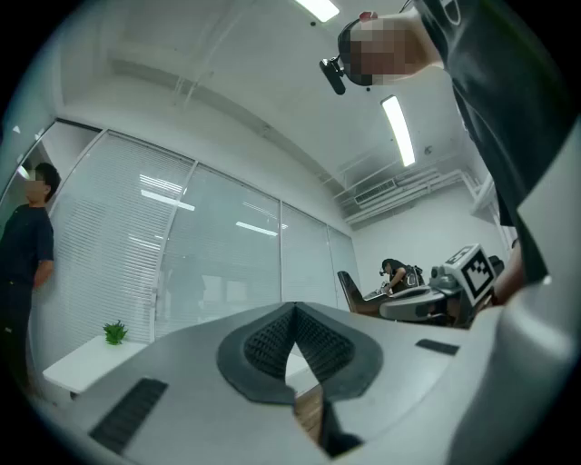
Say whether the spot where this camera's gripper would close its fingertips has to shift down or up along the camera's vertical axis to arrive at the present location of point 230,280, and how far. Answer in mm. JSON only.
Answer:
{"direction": "down", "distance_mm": 359}

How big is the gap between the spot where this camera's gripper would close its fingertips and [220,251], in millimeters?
1186

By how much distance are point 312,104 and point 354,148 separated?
1123 mm

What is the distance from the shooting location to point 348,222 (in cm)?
337.7

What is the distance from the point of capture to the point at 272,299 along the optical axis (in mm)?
1271

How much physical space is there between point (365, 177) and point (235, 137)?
2780 millimetres

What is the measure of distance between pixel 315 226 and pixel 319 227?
10.6cm

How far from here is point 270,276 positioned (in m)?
1.361

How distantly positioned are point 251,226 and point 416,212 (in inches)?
135.82

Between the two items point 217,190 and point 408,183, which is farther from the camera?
point 408,183

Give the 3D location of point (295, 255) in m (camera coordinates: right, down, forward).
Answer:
(0.050, 0.307, 1.732)

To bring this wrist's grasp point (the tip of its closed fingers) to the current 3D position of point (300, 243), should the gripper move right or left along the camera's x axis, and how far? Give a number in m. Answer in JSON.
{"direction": "right", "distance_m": 0.123}

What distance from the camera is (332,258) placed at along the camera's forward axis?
7.657ft

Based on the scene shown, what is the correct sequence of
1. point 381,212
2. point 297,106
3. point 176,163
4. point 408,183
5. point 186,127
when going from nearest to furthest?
point 176,163 < point 186,127 < point 297,106 < point 408,183 < point 381,212

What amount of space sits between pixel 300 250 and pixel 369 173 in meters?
2.442

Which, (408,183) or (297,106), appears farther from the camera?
(408,183)

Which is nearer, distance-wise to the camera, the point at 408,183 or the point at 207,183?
the point at 207,183

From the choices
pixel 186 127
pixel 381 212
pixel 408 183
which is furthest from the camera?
pixel 381 212

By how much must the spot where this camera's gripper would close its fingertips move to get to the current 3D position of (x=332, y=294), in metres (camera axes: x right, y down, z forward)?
(0.629, 0.925, 1.856)

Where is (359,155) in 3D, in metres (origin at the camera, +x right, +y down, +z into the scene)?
(1.341, -1.513, 2.362)

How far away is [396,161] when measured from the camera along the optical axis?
2.228 metres

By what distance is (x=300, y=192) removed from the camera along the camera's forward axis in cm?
235.6

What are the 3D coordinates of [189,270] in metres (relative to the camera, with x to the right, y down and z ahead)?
(-0.768, 0.290, 0.871)

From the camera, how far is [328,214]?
281.9 centimetres

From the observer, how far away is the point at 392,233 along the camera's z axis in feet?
8.927

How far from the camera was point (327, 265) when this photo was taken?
7.040 feet

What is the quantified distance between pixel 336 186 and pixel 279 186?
1791 mm
